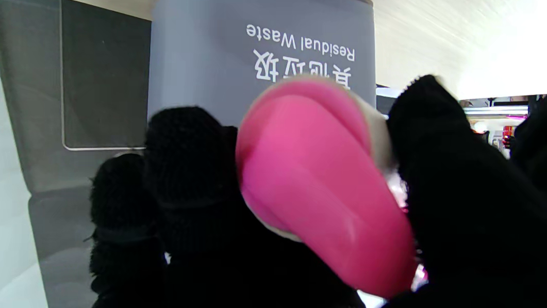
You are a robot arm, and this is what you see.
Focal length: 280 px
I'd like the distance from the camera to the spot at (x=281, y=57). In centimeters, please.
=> Close to 21.8 cm.
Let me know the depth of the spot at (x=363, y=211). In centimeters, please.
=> Roughly 7.2 cm from the viewpoint.
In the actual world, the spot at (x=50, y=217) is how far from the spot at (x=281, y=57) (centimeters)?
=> About 31.1 cm.
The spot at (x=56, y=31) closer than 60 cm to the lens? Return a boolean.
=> True
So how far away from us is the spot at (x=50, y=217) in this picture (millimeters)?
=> Roughly 321 mm.
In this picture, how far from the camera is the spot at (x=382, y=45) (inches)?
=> 15.7 in.
